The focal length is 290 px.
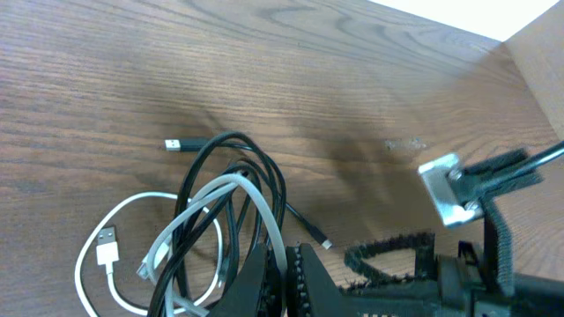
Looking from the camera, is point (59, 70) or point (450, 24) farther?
point (450, 24)

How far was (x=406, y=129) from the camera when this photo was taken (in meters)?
0.429

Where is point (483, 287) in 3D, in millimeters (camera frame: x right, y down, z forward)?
(105, 68, 150)

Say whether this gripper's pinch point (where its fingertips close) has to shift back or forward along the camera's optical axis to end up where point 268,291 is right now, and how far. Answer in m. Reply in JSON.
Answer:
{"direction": "back", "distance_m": 0.020}

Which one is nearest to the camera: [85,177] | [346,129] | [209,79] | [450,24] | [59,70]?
[85,177]

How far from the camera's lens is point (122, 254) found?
22.1 centimetres

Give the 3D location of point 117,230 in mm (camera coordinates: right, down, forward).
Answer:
(-133, 57, 226)

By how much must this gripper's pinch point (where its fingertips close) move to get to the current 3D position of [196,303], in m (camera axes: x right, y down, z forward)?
(-0.069, 0.083, 0.134)

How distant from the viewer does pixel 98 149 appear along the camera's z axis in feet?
0.799

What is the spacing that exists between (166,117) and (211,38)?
0.411ft

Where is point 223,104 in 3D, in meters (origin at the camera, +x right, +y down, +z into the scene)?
(-0.067, -0.060, 0.314)

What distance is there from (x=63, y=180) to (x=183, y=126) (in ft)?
0.355

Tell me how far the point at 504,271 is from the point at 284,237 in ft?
0.576

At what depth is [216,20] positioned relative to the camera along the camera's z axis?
0.358 metres

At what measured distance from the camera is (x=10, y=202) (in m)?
0.206

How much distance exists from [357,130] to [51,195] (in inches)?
12.97

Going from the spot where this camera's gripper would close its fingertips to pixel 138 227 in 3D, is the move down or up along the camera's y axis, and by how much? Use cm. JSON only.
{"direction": "down", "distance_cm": 2.3}

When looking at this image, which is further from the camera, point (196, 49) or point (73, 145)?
point (196, 49)

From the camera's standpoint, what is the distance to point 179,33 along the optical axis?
32.7 cm

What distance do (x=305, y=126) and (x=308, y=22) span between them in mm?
190

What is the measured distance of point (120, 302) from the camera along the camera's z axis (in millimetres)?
208

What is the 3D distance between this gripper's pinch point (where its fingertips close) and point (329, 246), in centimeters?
21.5

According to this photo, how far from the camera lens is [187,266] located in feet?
0.777

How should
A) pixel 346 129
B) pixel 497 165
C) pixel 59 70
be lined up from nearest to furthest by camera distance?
pixel 497 165, pixel 59 70, pixel 346 129

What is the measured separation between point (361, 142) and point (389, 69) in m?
0.174

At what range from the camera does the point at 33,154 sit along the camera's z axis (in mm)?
223

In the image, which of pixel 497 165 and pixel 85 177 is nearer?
pixel 497 165
